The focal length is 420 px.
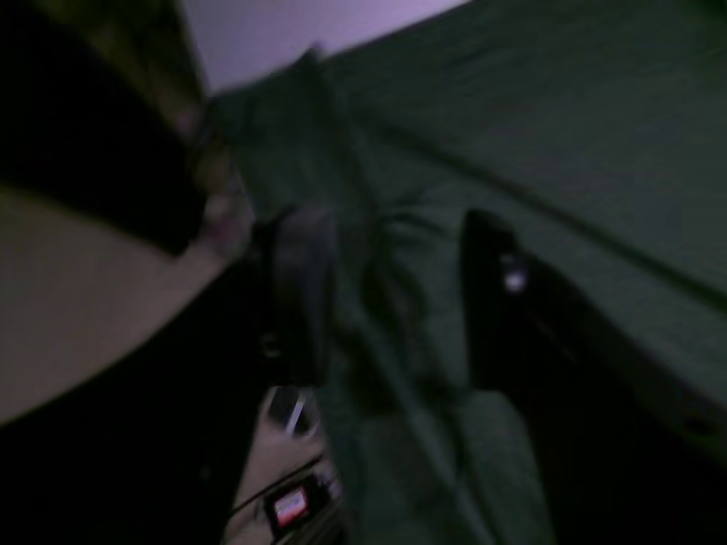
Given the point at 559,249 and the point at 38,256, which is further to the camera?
the point at 38,256

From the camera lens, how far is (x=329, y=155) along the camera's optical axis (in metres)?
0.321

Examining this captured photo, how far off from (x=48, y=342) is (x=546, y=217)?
1480 millimetres

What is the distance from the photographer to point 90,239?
4.271 ft

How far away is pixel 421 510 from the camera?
270 mm

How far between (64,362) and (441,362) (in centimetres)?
135.7

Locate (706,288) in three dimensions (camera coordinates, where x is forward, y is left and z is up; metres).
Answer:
(0.240, -0.212, -0.010)

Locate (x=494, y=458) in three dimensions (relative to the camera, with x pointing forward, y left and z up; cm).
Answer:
(26.1, -8.5, -12.0)

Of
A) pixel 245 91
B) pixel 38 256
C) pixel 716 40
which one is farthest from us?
pixel 38 256

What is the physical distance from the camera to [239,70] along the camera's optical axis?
0.352m

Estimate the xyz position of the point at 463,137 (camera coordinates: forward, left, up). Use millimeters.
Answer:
(294, -72, 97)

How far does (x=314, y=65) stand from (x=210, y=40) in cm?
10.2

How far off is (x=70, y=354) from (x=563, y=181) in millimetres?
1424

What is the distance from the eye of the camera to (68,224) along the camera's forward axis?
1331 mm

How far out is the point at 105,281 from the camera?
4.152 ft

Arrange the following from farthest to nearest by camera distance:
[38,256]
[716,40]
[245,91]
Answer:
[38,256], [245,91], [716,40]

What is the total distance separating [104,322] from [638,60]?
1.379m

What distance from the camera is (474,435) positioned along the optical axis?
26.6cm

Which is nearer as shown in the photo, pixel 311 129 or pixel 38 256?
pixel 311 129

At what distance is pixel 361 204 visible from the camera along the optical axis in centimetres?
30.7

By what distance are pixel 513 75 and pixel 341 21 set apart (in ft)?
0.470

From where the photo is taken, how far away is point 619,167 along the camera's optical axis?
26.3cm

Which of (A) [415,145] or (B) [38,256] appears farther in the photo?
(B) [38,256]
